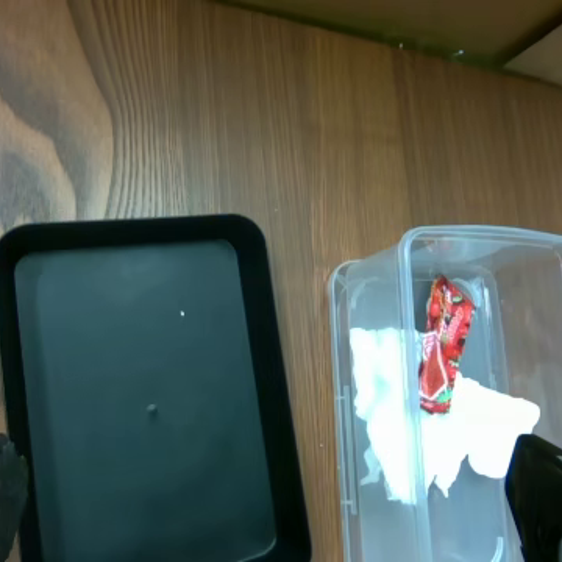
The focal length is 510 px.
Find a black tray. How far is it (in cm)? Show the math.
Location: (145, 377)
Endpoints: (6, 409), (284, 380)
Apparent size = √((284 - 6)² + (409 - 380)²) = 280 px
Real size ≈ 19.9 cm
Distance from the camera = focal length · real size / apparent size = 510 · 19.9 / 280 = 36.2 cm
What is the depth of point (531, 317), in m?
0.477
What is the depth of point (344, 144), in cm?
47.3
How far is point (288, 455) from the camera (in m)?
0.395
